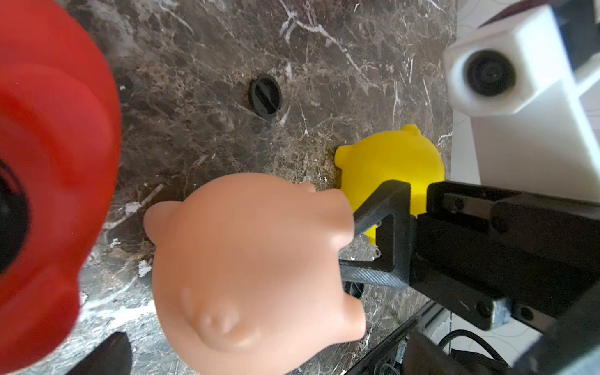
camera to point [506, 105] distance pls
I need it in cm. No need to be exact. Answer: About 12 centimeters.
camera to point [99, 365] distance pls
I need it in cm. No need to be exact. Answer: About 7 centimeters.
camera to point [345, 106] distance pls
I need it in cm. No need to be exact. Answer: About 34 centimeters.
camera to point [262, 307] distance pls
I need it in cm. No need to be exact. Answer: About 12 centimeters.
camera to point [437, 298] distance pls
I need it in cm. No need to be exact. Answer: About 18 centimeters.
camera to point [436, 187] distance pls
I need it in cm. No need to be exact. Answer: About 19 centimeters.
